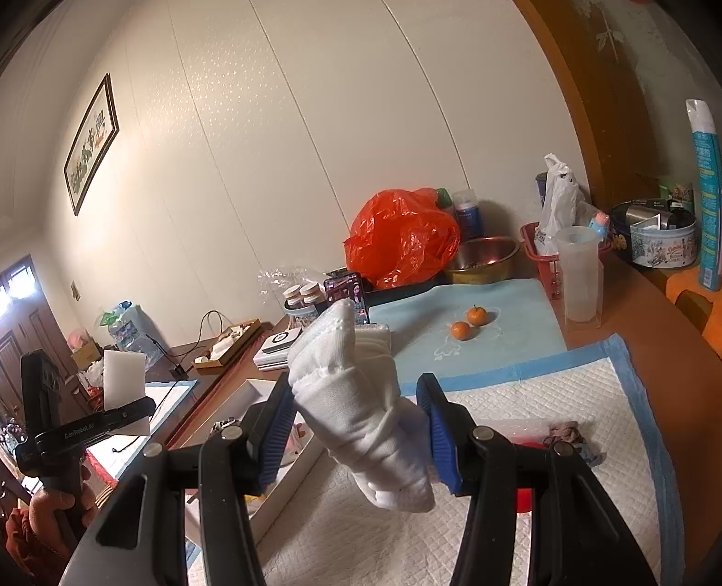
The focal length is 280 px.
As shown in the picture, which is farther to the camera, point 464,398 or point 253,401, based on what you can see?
point 253,401

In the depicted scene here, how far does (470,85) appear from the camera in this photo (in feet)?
1.933

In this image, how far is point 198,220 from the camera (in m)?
1.027

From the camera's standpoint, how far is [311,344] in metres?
0.101

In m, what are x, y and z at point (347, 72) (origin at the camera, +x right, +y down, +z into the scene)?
(-0.038, -0.655, 0.655)

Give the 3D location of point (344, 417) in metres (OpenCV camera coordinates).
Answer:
(-0.005, 0.041, 0.088)

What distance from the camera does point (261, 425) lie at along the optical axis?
79 millimetres

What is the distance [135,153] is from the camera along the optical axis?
0.951 m

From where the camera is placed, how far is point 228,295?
3.813 ft

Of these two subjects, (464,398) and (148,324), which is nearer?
(464,398)

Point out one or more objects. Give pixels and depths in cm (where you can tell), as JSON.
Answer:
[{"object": "metal bowl", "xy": [483, 260]}, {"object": "red basket", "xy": [543, 251], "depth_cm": 43.6}, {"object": "clear cup", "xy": [580, 274]}, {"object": "white quilted mat", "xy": [568, 408], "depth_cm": 25.1}, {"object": "orange plastic bag", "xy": [402, 237], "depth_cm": 62.2}, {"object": "rolled white sock", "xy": [361, 408], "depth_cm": 8.7}]

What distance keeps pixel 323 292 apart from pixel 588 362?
0.623 m

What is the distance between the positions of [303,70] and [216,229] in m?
0.691

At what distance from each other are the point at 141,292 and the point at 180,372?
780 mm

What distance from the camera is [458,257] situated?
0.645 m

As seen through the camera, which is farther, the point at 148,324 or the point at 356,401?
the point at 148,324

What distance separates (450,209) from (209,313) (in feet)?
3.816

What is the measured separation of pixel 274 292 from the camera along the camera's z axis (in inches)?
38.19
